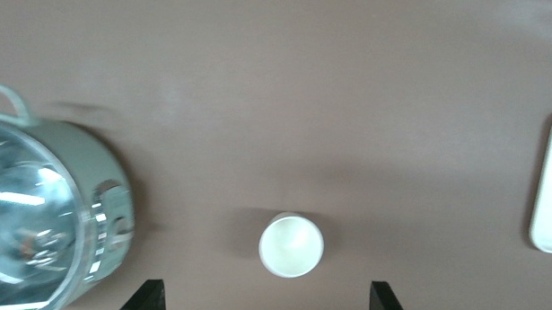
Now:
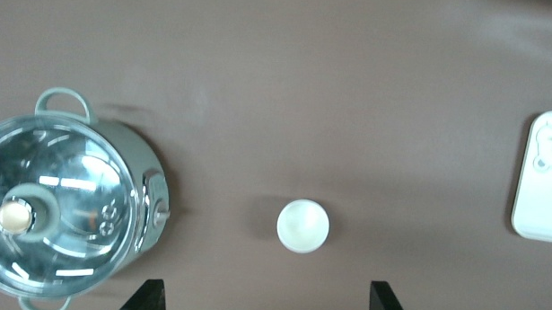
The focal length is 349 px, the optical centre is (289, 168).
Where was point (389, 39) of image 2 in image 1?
[392, 25]
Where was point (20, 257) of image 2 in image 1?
out of view
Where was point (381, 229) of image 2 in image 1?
[382, 245]
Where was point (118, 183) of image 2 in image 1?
[69, 197]
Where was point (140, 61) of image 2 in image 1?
[98, 51]
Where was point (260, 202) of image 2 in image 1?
[243, 216]
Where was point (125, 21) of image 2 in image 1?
[78, 2]
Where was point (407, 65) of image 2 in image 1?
[411, 55]
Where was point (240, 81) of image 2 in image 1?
[217, 74]
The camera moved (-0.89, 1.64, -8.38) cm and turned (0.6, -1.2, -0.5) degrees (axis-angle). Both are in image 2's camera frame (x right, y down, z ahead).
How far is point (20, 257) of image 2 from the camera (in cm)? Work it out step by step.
In image 1: out of view, so can't triangulate
Depth by eye ≈ 46.0 cm
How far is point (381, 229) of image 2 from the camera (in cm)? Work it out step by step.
In image 1: (382, 245)
Lens distortion: small
With the camera's turn undone = (382, 245) rotated by (-0.6, 1.2, 0.5) degrees = (389, 250)
Parallax in y = 250 - 229 = 21 px
Pixels from centre = 250 - 168 = 82 px
Depth = (focal length · move down - pixels from centre · move ahead) / parallax = (349 · 1.64 - 82 · (-8.38)) / 21 = (572.36 - (-687.16)) / 21 = 1259.52 / 21 = 60.0 cm
